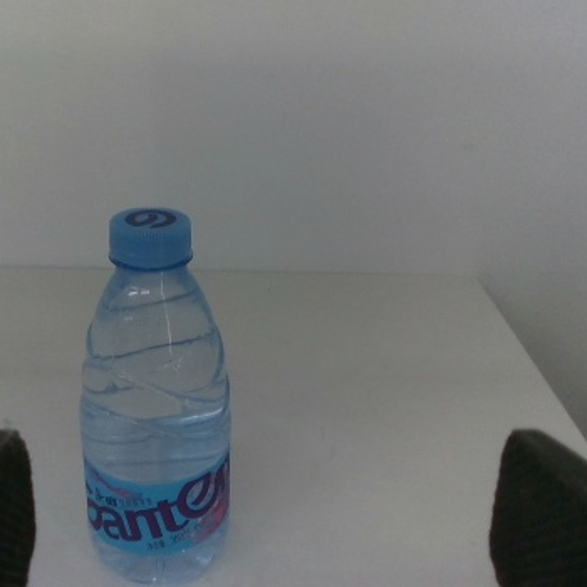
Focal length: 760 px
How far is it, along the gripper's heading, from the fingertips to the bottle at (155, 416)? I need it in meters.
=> 0.175
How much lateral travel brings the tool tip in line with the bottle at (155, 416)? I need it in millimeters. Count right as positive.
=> -36
